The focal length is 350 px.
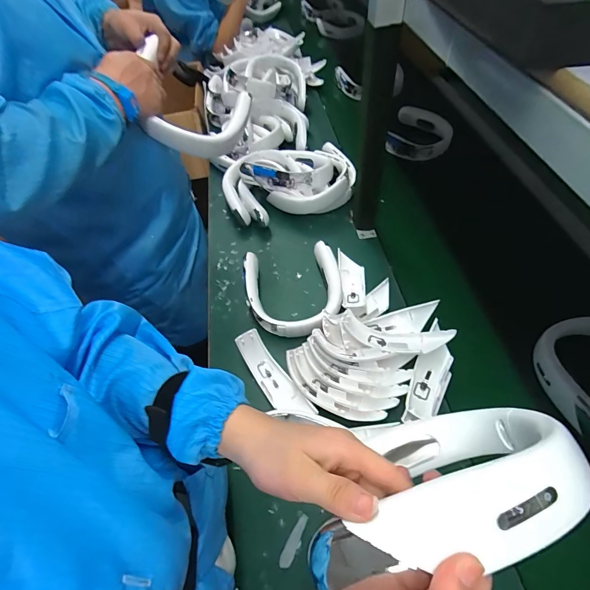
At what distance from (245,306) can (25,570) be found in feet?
1.797

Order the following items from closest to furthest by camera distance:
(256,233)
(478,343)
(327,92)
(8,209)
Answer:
(8,209) → (478,343) → (256,233) → (327,92)

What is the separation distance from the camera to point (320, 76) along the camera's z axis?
1.235 m

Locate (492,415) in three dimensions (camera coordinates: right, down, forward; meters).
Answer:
(0.189, 0.116, 0.333)

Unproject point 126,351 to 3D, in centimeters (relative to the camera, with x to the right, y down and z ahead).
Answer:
(-15.4, 5.2, 31.7)

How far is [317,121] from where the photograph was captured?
1229mm

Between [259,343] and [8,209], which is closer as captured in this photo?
[8,209]

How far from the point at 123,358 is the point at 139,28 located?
0.610 meters

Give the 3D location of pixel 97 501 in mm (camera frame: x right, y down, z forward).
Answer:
(-120, 126, 211)

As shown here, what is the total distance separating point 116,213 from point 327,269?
0.392 meters

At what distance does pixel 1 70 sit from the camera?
0.396m

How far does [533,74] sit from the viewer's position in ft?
0.900

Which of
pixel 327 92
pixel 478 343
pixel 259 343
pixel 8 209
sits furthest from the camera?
pixel 327 92

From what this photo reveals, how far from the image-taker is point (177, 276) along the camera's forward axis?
0.745 m

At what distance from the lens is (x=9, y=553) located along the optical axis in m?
0.165

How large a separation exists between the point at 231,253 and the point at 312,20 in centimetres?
144.2

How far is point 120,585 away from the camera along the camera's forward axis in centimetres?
21.5

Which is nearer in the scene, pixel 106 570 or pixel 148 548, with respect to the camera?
pixel 106 570

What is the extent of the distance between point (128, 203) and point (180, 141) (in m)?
0.138

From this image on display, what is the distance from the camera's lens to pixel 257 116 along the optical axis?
1038 mm

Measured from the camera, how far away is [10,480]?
0.568 feet

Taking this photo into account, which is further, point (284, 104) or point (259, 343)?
point (284, 104)

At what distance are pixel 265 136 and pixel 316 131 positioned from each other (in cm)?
26.0
